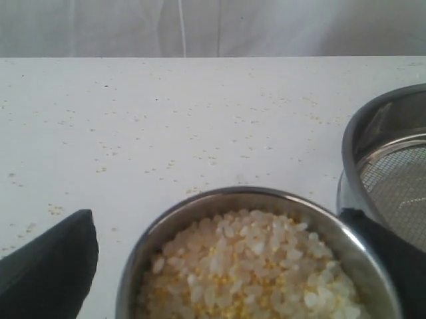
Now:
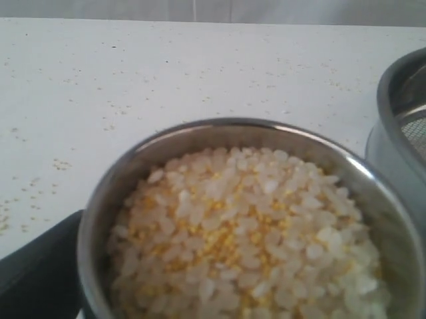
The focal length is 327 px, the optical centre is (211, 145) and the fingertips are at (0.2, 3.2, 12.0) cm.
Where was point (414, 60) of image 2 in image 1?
[374, 107]
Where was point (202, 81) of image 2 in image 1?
[189, 119]
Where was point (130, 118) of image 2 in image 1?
[121, 160]
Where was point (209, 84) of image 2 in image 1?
[196, 121]
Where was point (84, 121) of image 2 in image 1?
[77, 164]
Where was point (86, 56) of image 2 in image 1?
[80, 96]
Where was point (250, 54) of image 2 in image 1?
[236, 89]
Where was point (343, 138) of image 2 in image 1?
[321, 173]
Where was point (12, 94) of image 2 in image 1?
[10, 138]
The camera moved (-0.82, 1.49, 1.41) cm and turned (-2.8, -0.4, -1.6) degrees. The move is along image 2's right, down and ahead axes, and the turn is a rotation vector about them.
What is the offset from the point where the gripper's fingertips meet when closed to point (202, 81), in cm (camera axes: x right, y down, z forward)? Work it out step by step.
In image 1: (189, 119)
Lens distortion: small
Without the rotation = (189, 119) rotated by (2.8, 0.4, 1.6) degrees = (192, 102)
Shift in y = 102 - 81 = 21 px
Pixels from centre = 102 - 145 = -43 px
Depth = (focal length · move down - pixels from centre · move ahead) / shift = (327 · 1.49 - (-43) · 1.41) / 21 = (487.23 - (-60.63)) / 21 = 547.86 / 21 = 26.1 cm
Right of the camera = (x - centre x) · depth / focal length = (202 - 211) · 26.1 / 327 = -0.7 cm
Down from the camera = (y - centre y) · depth / focal length = (81 - 145) · 26.1 / 327 = -5.1 cm
From the fingertips = (right, down, depth) - fingertips = (-0.7, -5.1, 26.1) - (0.2, 3.2, 12.0) = (-0.9, -8.3, 14.1) cm
Would closing now pinch that exact spot? no
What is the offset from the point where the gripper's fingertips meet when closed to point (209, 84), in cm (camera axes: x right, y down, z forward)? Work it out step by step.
In image 1: (196, 121)
Lens distortion: small
Without the rotation = (196, 121) rotated by (2.8, 0.4, 1.6) degrees = (199, 104)
Shift in y = 104 - 84 = 20 px
Pixels from centre = 104 - 145 = -41 px
Depth = (focal length · move down - pixels from centre · move ahead) / shift = (327 · 1.49 - (-41) · 1.41) / 20 = (487.23 - (-57.81)) / 20 = 545.04 / 20 = 27.3 cm
Right of the camera = (x - centre x) · depth / focal length = (209 - 211) · 27.3 / 327 = -0.2 cm
Down from the camera = (y - centre y) · depth / focal length = (84 - 145) · 27.3 / 327 = -5.1 cm
From the fingertips = (right, down, depth) - fingertips = (-0.2, -5.1, 27.3) - (0.2, 3.2, 12.0) = (-0.4, -8.3, 15.3) cm
Would closing now pinch that exact spot? no
